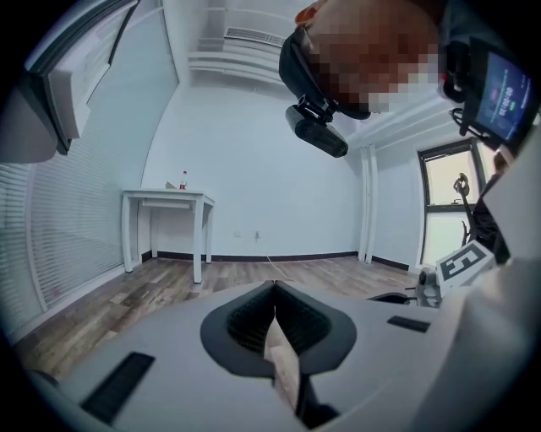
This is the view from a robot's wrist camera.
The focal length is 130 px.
Given the spot at (260, 229) and the small bottle at pixel (183, 180), the farther one from the lens is the spot at (260, 229).
The estimated depth of the spot at (165, 203) from the camera is 0.90m.
The camera is separated from the spot at (219, 111) by 1.46m.
Ranking the spot at (295, 247) and the spot at (215, 233) by depth, the farther comes out as the spot at (295, 247).
